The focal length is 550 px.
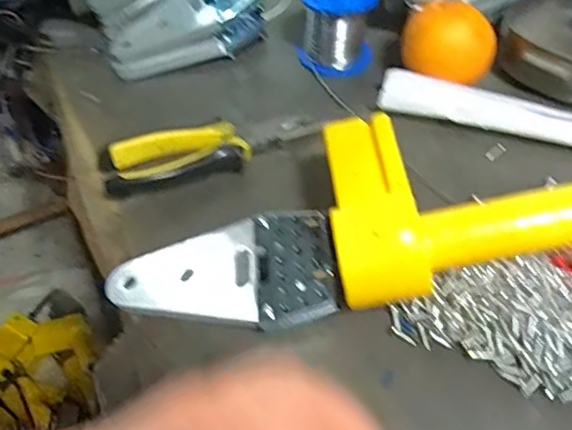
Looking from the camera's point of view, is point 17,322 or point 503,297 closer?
point 503,297

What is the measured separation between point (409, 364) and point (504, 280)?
0.256 ft

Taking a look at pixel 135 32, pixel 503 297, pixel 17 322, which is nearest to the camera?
pixel 503 297

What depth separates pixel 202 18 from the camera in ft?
1.582

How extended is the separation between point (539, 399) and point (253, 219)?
188 mm

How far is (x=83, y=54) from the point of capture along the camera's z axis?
0.490 meters

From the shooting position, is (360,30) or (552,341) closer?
(552,341)

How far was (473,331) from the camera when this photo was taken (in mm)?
317

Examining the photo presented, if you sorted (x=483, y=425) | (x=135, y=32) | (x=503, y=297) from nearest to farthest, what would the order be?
1. (x=483, y=425)
2. (x=503, y=297)
3. (x=135, y=32)

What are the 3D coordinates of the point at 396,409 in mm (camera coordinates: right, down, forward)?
(58, 102, 296)

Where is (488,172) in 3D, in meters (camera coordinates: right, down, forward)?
(0.149, -0.031, 0.409)

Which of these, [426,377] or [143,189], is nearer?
[426,377]

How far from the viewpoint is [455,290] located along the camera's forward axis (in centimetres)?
33.1

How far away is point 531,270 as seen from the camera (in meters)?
0.336

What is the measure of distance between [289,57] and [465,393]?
0.337 meters

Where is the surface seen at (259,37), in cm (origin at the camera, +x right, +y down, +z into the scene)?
(-2.5, -16.7, 51.5)

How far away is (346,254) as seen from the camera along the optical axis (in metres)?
0.298

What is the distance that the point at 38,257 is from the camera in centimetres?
128.3

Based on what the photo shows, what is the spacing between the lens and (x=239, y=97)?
48.8cm

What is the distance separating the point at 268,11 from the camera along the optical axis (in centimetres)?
51.0

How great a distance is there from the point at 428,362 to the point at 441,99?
0.692 feet

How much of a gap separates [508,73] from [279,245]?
0.285m

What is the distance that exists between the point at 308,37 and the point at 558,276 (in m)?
0.286
